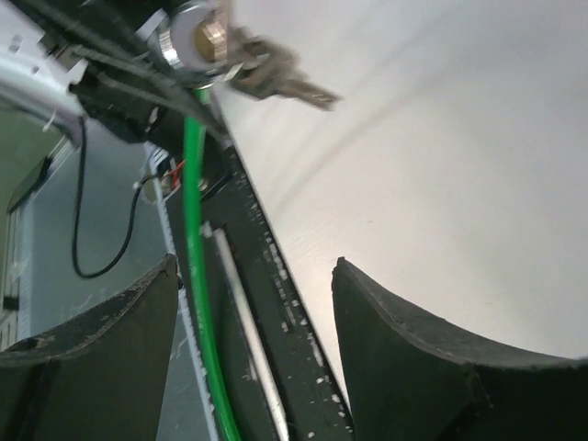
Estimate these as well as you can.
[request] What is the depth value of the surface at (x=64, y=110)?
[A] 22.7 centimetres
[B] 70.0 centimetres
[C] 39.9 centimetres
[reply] [B] 70.0 centimetres
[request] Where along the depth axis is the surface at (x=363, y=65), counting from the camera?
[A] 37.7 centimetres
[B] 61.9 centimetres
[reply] [A] 37.7 centimetres
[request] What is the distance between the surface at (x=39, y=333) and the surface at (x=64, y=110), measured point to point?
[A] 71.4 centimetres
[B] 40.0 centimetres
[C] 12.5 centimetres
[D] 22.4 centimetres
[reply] [B] 40.0 centimetres
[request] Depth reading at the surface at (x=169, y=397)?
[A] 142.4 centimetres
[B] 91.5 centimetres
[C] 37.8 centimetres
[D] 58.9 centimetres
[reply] [C] 37.8 centimetres
